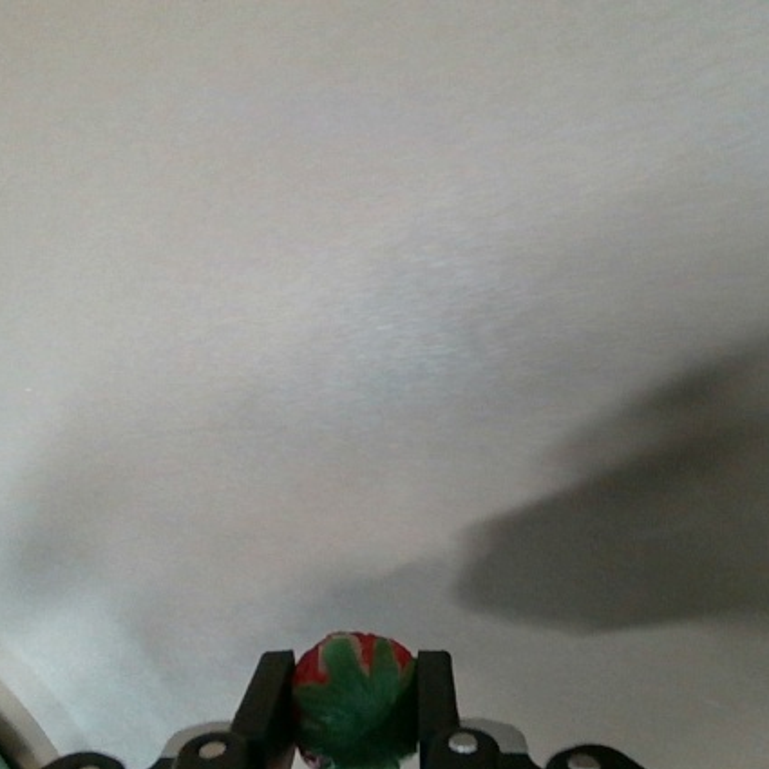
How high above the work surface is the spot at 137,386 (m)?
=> It's 0.000 m up.
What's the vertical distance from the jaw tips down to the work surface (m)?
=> The tips are 0.041 m up.
